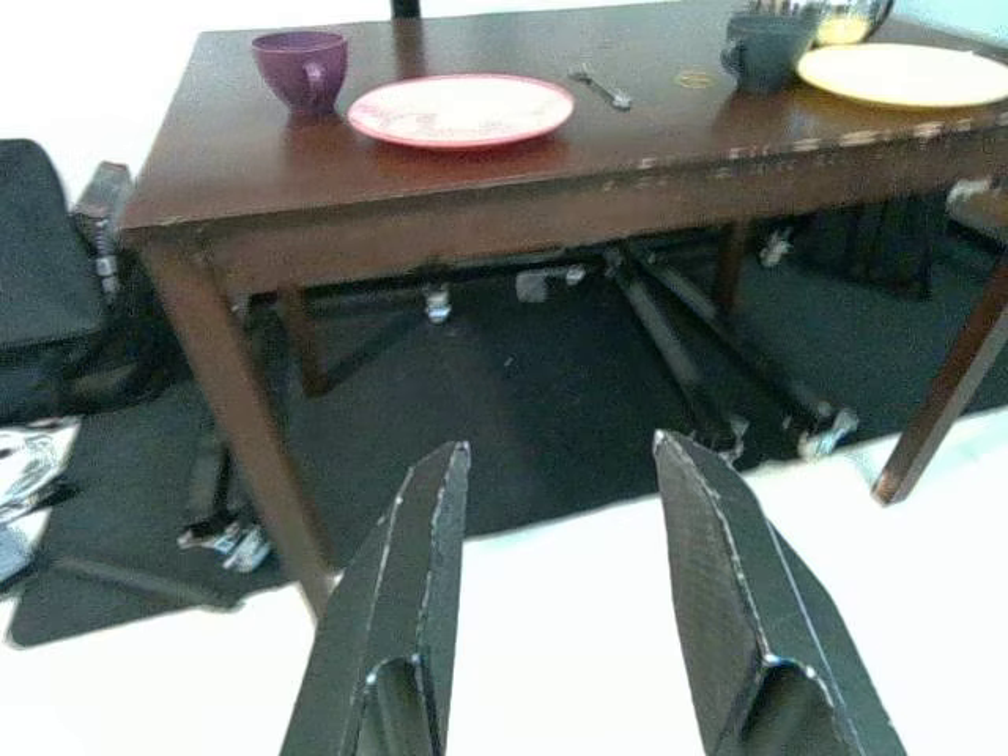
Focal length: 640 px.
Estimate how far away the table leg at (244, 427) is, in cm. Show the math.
Physical span ≈ 4.1 cm
Edges: (226, 436), (272, 415)
Apparent span = √((272 - 226)² + (436 - 415)²) = 51 px
Distance = focal length × physical span / apparent span = 640 × 4.1 / 51 = 51.5 cm
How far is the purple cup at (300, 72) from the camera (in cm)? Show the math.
Physical span ≈ 7.6 cm
Edges: (260, 72), (344, 72)
Apparent span = 344 - 260 = 84 px
Distance = focal length × physical span / apparent span = 640 × 7.6 / 84 = 57.9 cm
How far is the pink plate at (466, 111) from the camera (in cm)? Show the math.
Physical span ≈ 19.6 cm
Edges: (348, 111), (572, 111)
Apparent span = 572 - 348 = 224 px
Distance = focal length × physical span / apparent span = 640 × 19.6 / 224 = 56.0 cm
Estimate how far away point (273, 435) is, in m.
0.57
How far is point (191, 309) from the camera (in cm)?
47.4
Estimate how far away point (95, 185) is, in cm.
111.5
